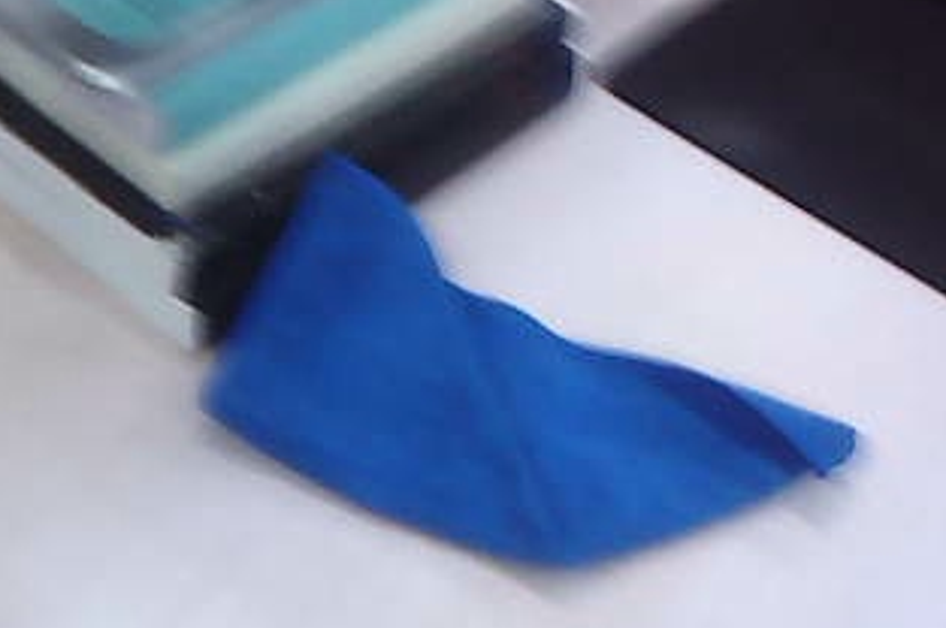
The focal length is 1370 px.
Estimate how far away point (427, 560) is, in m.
0.563
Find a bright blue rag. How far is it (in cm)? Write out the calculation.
Pixel: (427, 400)
Opposite edges: (257, 281), (711, 521)
Span in the image = sqrt((711 - 257)^2 + (521 - 281)^2) = 514 px
Actual span ≈ 22.1 cm
Depth = focal length * actual span / span in the image = 1370 * 22.1 / 514 = 58.9 cm
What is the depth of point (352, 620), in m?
0.542
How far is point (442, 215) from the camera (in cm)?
68.7
